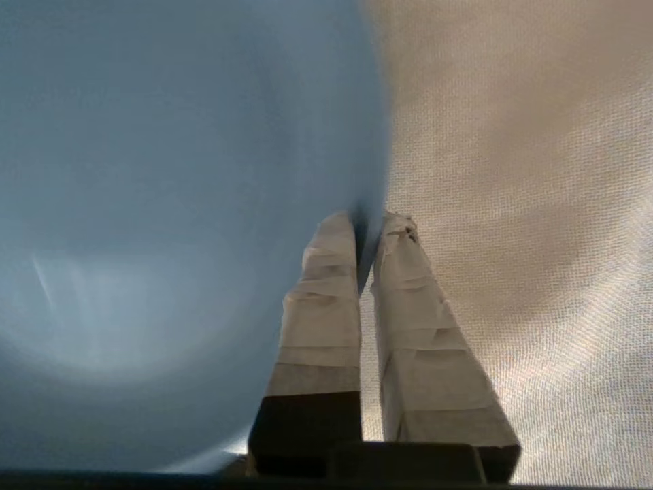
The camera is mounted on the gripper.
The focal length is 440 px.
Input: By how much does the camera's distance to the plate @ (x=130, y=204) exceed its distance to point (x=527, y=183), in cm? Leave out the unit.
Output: 4.5
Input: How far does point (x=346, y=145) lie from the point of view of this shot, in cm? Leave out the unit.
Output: 13.4
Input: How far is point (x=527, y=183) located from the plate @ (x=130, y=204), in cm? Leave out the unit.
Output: 13.1
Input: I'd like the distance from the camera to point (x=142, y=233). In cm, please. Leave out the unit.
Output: 16.0
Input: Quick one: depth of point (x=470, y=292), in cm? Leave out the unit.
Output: 12.0
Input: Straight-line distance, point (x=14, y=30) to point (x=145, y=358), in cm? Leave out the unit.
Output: 12.6
